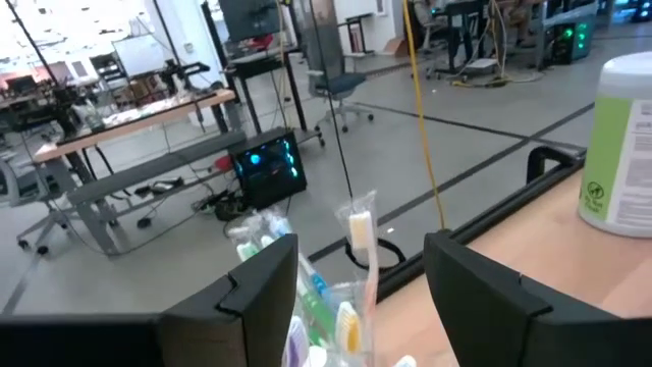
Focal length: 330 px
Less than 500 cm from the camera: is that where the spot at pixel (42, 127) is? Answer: yes
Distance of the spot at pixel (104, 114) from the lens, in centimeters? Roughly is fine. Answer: roughly 233 cm
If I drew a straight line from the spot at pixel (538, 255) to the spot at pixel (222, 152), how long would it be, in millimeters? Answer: roughly 2502 mm
